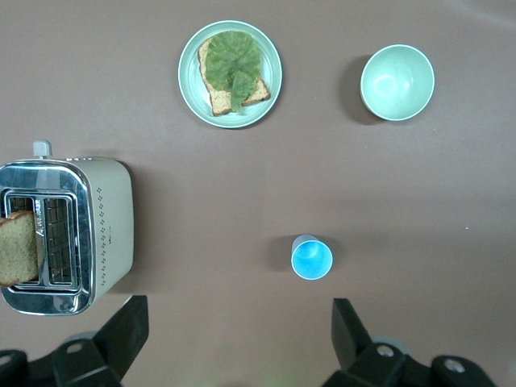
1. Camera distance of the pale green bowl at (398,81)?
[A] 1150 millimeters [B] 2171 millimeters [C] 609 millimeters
C
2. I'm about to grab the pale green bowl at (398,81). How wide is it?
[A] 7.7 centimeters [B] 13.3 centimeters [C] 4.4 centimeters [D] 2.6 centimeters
B
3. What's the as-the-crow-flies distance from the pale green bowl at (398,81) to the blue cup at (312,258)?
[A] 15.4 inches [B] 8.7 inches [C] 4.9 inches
A
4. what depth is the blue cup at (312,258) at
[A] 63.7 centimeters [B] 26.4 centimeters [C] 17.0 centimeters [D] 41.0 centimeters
A
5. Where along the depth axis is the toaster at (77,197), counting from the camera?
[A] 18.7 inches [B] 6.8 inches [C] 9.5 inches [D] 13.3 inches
A
